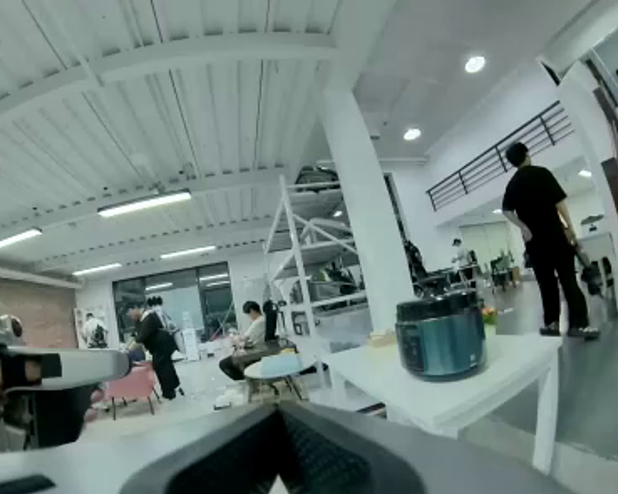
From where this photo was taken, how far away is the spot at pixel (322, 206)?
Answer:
237.0 cm
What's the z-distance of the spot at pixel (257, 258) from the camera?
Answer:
539.8 cm
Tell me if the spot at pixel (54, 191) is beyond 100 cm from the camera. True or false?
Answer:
true
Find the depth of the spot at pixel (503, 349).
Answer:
68.6 cm
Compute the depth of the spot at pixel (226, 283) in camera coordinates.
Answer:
524.0 cm
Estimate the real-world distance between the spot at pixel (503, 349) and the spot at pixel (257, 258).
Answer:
503.3 cm
